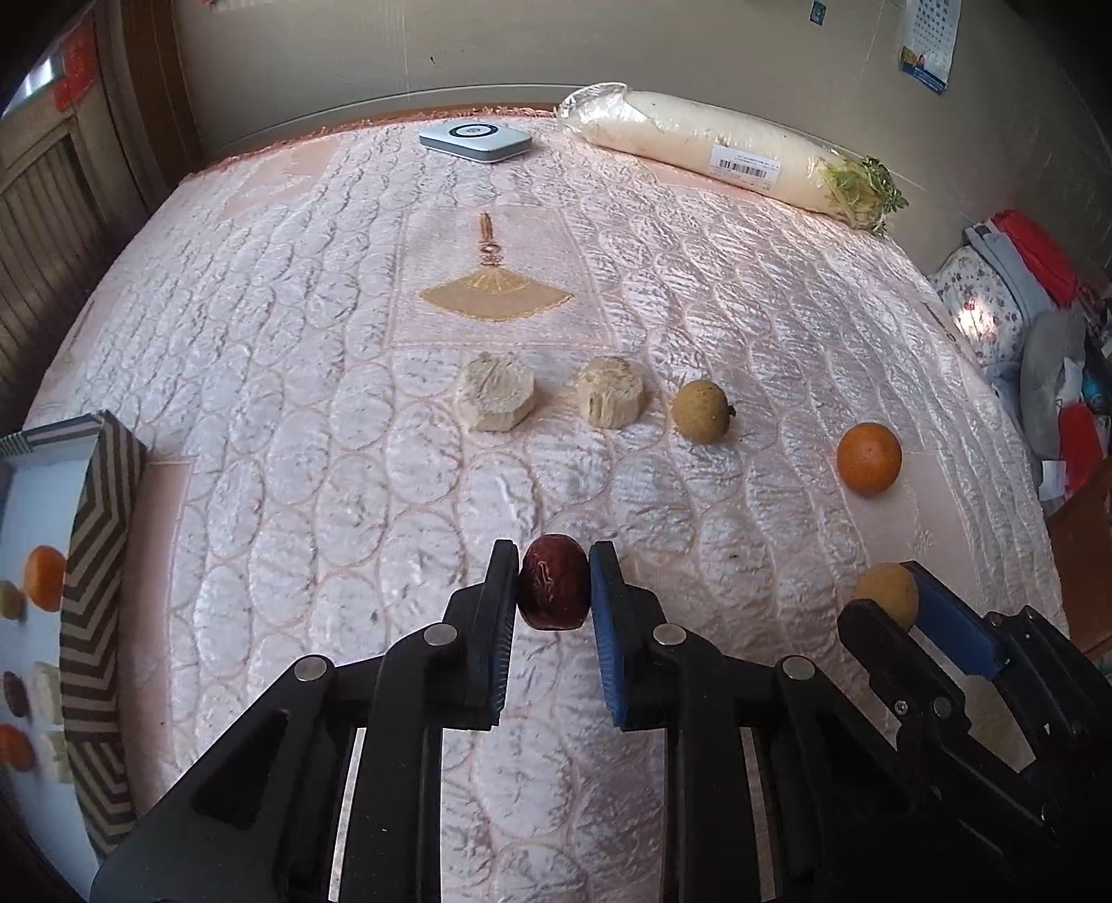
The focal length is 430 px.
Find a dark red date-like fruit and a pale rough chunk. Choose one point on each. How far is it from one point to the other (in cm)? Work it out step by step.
Dark red date-like fruit: pixel (554, 581), depth ~ 11.0 cm
Pale rough chunk: pixel (495, 393), depth ~ 15.5 cm
Difference across the image ~ 6.0 cm
Depth difference = 15.5 - 11.0 = 4.5 cm
Straight-line distance = sqrt(difference across the image**2 + depth difference**2) = sqrt(6.0**2 + 4.5**2) = 7.5 cm
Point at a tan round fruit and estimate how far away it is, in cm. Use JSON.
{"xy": [889, 584], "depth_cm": 10.0}
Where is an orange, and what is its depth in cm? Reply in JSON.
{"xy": [870, 456], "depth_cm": 14.7}
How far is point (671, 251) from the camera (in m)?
0.241
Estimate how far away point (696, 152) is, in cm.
27.6
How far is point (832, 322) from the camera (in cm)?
22.2
